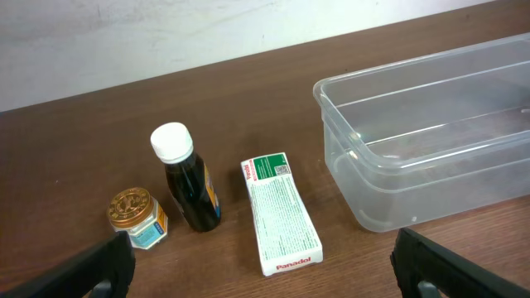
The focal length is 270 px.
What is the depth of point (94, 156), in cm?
39.0
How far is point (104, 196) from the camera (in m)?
0.327
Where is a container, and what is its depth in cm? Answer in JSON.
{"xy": [426, 115], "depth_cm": 32.5}
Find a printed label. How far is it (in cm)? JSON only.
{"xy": [212, 194], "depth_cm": 25.7}
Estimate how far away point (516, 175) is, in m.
0.226
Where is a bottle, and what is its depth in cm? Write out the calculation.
Location: (186, 170)
Opposite edges: (169, 184), (207, 169)
Size in the image = sqrt((207 - 169)^2 + (184 - 169)^2) = 41 px
Physical size ≈ 3.4 cm
Distance from the camera = focal length * physical size / size in the image = 270 * 3.4 / 41 = 22.4 cm
